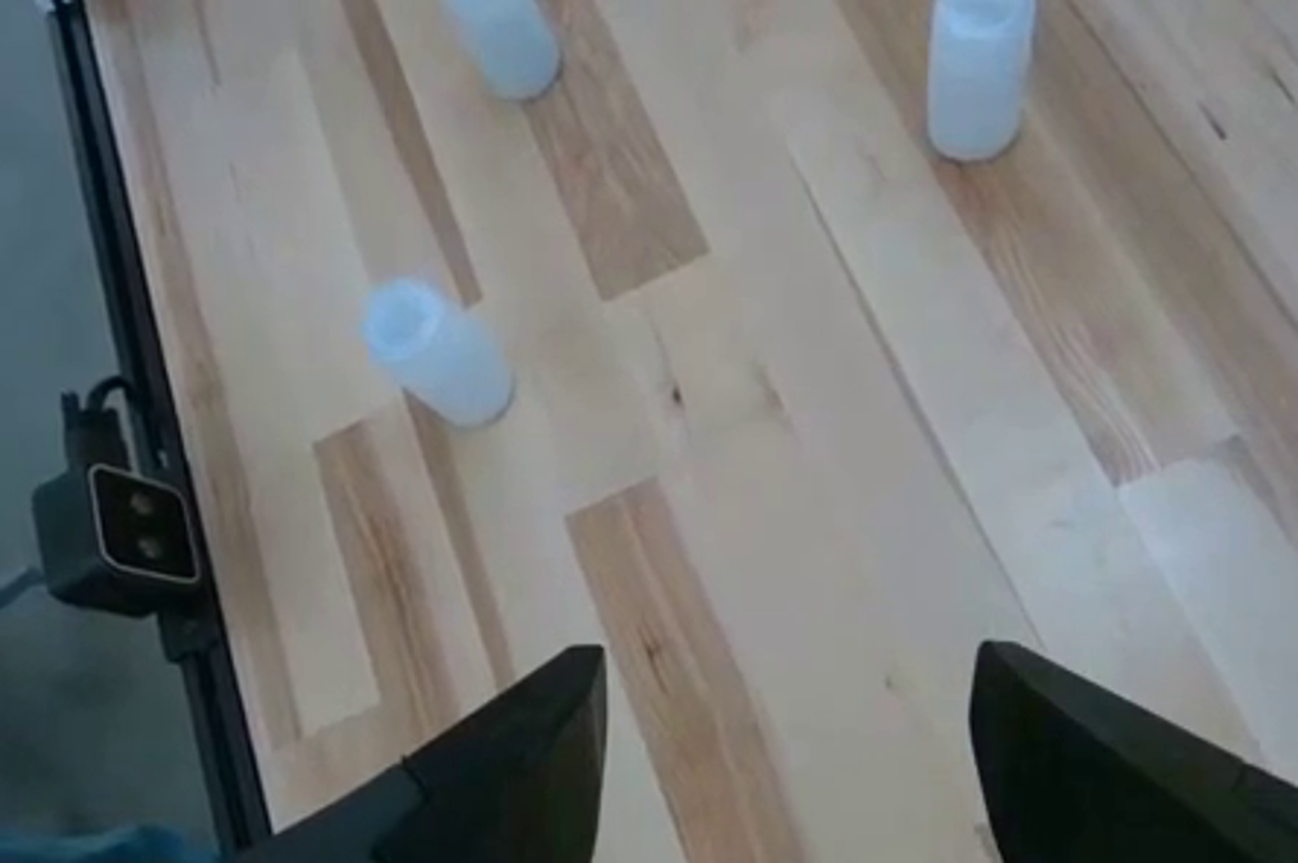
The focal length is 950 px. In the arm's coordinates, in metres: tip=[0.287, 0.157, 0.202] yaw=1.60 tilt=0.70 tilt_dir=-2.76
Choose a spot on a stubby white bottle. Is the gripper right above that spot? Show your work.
Stubby white bottle: pixel (514, 56)
Where the gripper would land: (914, 763)
Gap right in the picture ≈ -0.140 m
Gap up in the picture ≈ 0.276 m
Picture right, in the arm's axes = (cos(yaw), sin(yaw)) = (cos(1.60), sin(1.60)) = (-0.029, 1.000)
Picture up, in the arm's axes = (-sin(yaw), cos(yaw)) = (-1.000, -0.029)
Move = gap right × picture right + gap up × picture up = -0.140 × (-0.029, 1.000) + 0.276 × (-1.000, -0.029) = (-0.272, -0.148) m
Goal = tip + move = (0.287, 0.157) + (-0.272, -0.148) = (0.015, 0.009) m
Distance to move = √((-0.272)² + (-0.148)²) = 0.310 m
Lined up (within 0.02 m)? 0.310 ≥ 0.02, so no
